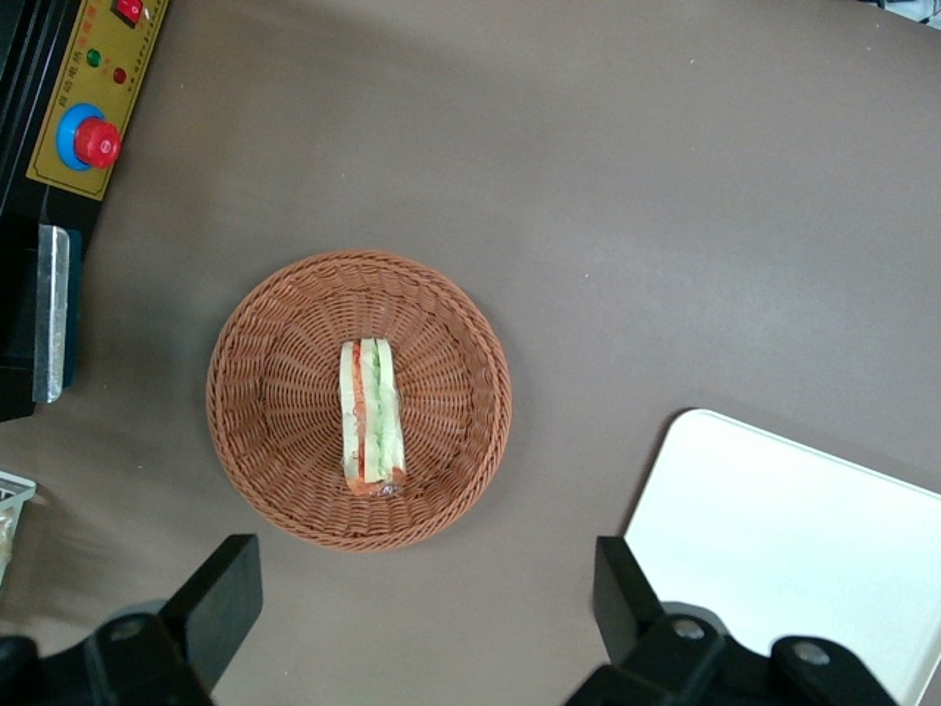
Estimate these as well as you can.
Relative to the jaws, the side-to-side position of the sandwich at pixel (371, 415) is eight centimetres to the left.
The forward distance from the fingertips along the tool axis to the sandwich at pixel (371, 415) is thirty-four centimetres.
